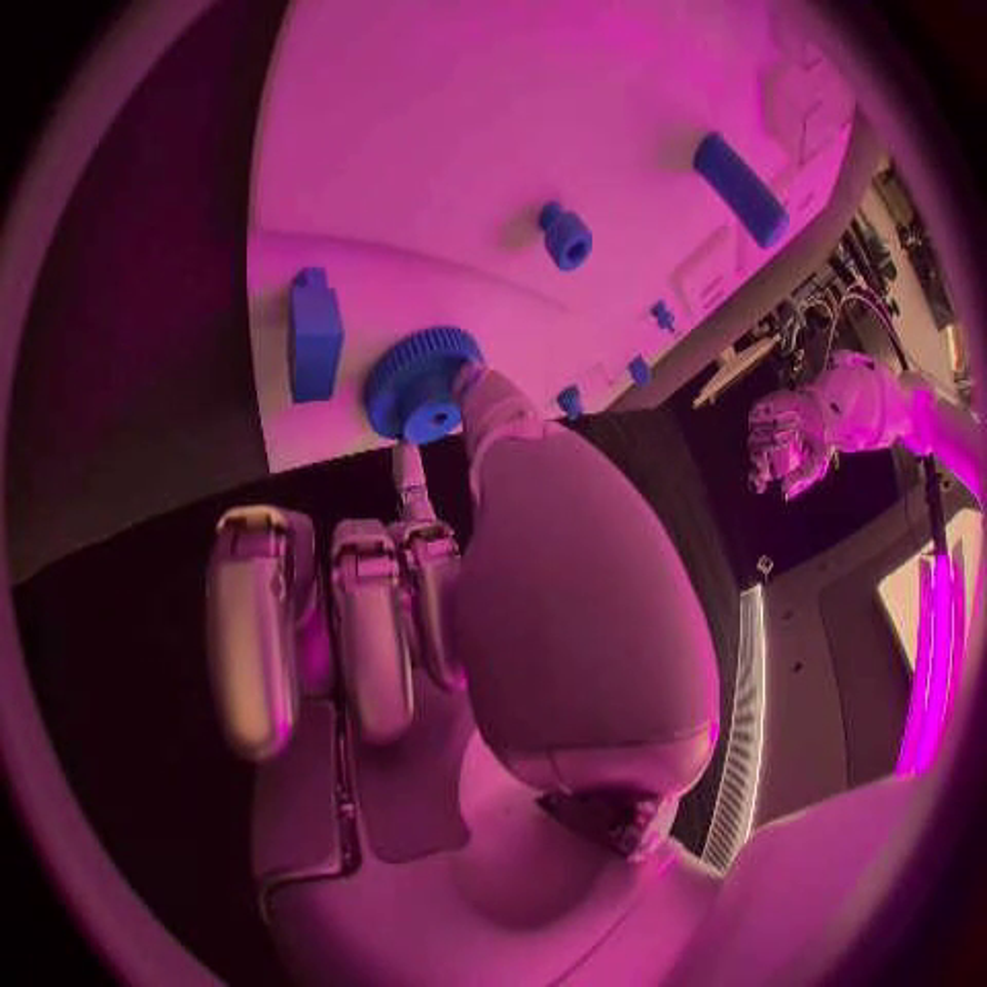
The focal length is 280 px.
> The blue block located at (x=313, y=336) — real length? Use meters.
0.031 m or so.
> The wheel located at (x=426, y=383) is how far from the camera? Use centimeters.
About 11.3 cm from the camera.
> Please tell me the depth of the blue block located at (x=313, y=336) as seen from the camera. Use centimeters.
5.6 cm.
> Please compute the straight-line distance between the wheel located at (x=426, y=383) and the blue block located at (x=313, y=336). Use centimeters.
They're about 6.0 cm apart.
